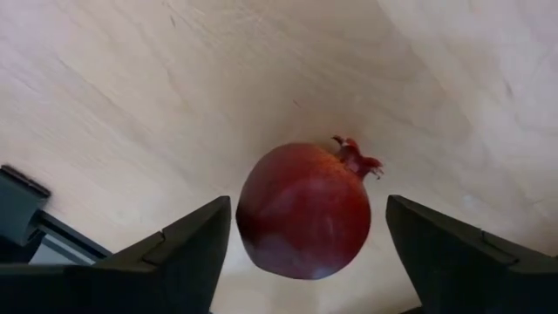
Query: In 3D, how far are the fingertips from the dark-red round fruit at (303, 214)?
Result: 2.8 cm.
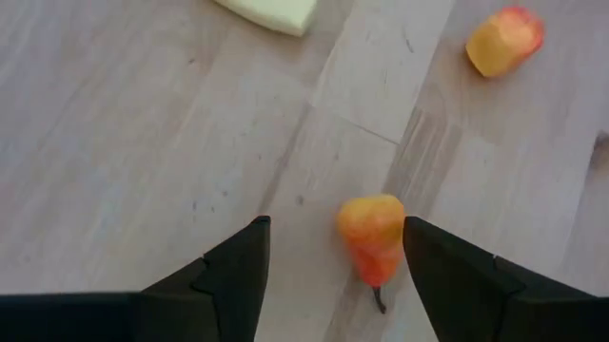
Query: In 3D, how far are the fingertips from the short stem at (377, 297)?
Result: 4.7 cm.
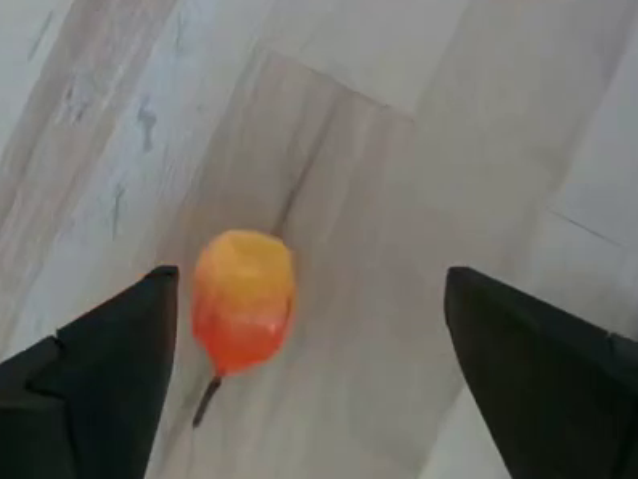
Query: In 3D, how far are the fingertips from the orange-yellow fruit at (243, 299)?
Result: 1.7 cm.
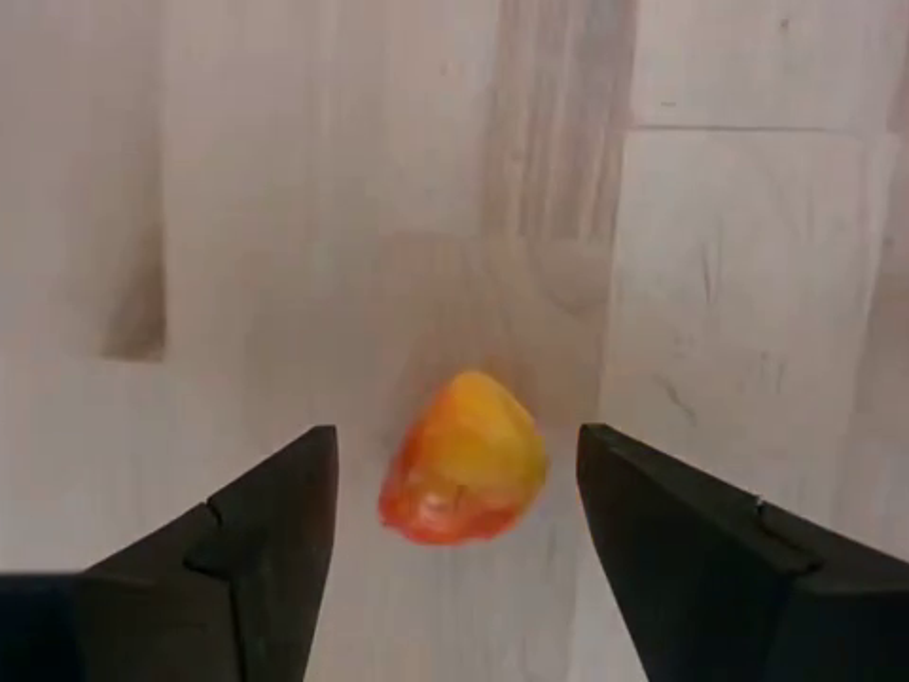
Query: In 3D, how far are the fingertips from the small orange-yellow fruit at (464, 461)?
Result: 0.4 cm.
